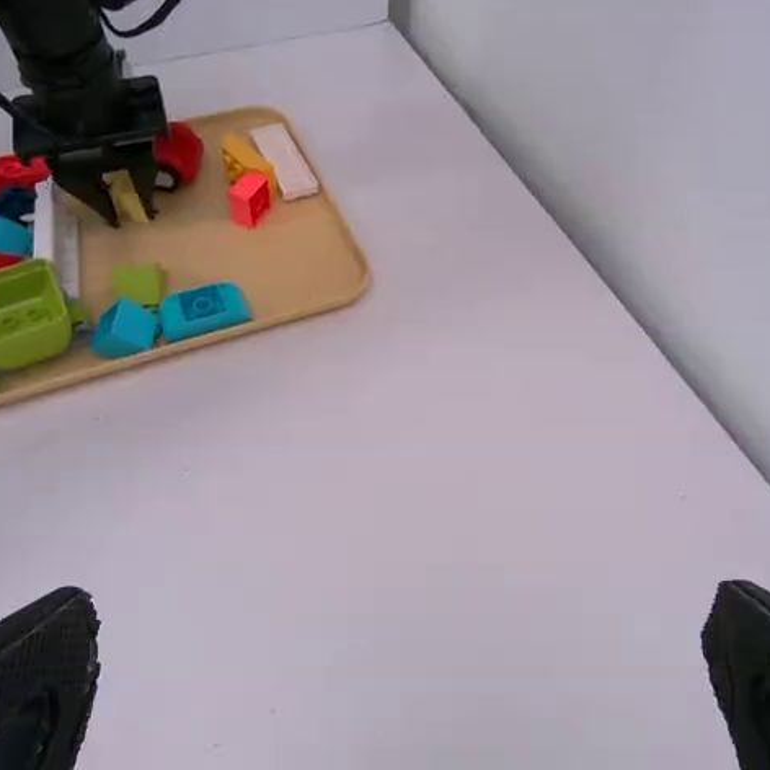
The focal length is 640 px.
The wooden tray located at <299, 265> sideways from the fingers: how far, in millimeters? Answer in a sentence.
To be in line with the wooden tray, the fingertips should slide 85 mm left.
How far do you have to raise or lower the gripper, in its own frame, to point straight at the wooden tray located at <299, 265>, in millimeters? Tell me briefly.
Move 64 mm down.
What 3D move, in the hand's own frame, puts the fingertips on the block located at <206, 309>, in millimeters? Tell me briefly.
Shift 141 mm left, 76 mm down and 362 mm forward.
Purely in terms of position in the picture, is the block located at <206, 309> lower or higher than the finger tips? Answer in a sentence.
The block located at <206, 309> is higher in the picture.
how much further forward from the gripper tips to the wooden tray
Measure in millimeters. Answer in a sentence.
The forward offset of the wooden tray from the gripper's fingertips along the approach axis is 434 mm.
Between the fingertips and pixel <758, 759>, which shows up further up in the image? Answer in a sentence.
The fingertips are further up in the image.
